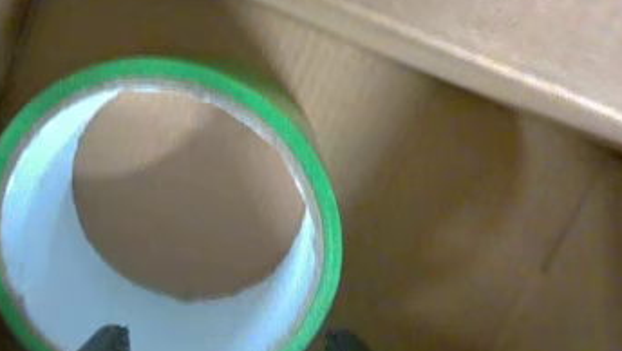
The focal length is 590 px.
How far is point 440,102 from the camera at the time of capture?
0.609 feet

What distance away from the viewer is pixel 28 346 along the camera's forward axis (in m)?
0.145

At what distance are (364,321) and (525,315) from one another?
0.051 meters

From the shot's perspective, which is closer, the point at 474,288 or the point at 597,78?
the point at 597,78

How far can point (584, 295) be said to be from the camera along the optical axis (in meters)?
0.180

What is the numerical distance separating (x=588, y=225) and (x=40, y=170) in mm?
164

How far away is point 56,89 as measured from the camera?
0.428 feet

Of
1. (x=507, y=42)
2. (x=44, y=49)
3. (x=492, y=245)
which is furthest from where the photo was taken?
(x=492, y=245)

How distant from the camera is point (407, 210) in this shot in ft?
0.637

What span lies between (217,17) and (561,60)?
0.116 m

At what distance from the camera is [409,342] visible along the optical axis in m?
0.206

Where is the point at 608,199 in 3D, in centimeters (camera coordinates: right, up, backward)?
(8.7, -0.7, -18.8)

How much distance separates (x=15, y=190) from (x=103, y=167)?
45mm

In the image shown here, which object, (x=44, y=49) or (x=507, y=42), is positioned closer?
(x=507, y=42)

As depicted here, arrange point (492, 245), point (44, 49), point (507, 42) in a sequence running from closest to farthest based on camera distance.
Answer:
point (507, 42) → point (44, 49) → point (492, 245)

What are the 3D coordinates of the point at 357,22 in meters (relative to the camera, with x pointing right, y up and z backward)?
(0.006, 0.022, -0.085)

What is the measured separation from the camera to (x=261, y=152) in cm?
18.7

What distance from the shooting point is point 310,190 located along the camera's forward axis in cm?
13.9

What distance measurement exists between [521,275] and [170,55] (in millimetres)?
133

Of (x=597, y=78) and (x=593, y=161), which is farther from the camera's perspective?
(x=593, y=161)

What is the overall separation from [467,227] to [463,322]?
0.109ft

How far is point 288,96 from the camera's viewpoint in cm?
18.3

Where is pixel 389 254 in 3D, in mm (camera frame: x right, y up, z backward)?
(25, -25, -198)
